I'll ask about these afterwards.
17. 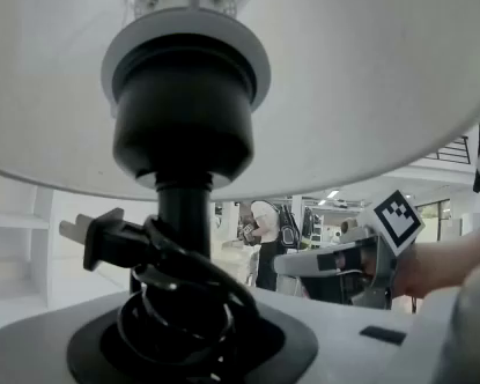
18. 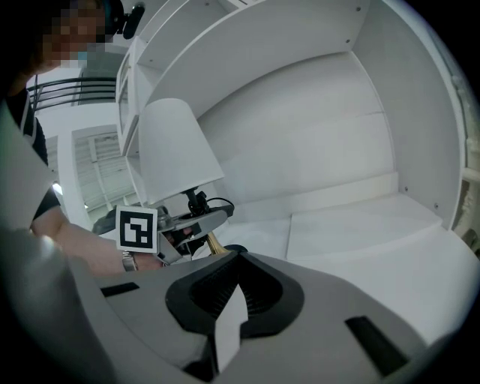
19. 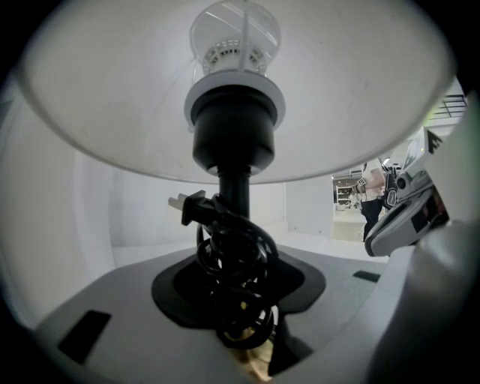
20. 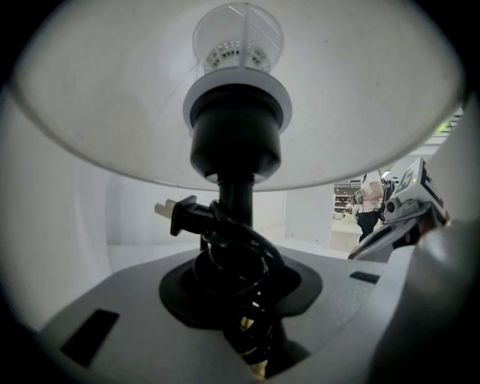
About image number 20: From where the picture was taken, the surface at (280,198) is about 21.7 inches away.
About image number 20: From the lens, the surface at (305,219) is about 19.6 inches away.
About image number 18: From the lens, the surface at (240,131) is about 15.2 inches away.
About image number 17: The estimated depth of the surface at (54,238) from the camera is 15.9 inches.
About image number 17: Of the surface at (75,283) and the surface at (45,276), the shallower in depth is the surface at (45,276).
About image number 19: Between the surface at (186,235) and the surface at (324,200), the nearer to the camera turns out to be the surface at (186,235).
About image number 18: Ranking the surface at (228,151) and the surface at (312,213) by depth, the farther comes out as the surface at (228,151).
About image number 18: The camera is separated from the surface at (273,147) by 14.1 inches.
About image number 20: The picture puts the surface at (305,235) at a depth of 19.2 inches.
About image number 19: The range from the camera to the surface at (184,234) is 10.5 inches.
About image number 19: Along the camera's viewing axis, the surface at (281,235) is 19.4 inches out.
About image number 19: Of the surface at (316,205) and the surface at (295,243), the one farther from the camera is the surface at (316,205).
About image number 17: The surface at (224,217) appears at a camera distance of 82.4 inches.
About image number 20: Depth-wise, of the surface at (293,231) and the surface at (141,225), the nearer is the surface at (141,225).
